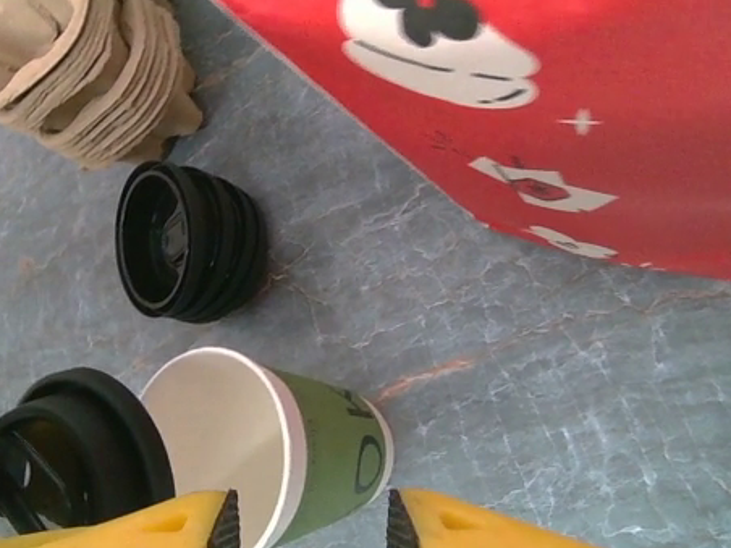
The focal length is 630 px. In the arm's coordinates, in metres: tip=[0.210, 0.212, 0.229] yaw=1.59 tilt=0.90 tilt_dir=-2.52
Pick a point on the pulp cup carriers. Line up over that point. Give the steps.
Pulp cup carriers: pixel (70, 42)
Spot straight below the gripper: (614, 464)
Error right in the picture ≈ -0.220 m
Error up in the picture ≈ 0.217 m
Picture right, in the arm's axes = (cos(yaw), sin(yaw)) = (cos(1.59), sin(1.59)) = (-0.019, 1.000)
Picture up, in the arm's axes = (-sin(yaw), cos(yaw)) = (-1.000, -0.019)
Move = error right * picture right + error up * picture up = -0.220 * (-0.019, 1.000) + 0.217 * (-1.000, -0.019) = (-0.213, -0.224) m
Goal = tip + move = (0.210, 0.212) + (-0.213, -0.224) = (-0.003, -0.012) m
Distance to move = sqrt((-0.213)^2 + (-0.224)^2) = 0.309 m
Lined up before moving (within 0.02 m)? 0.309 >= 0.02, so no
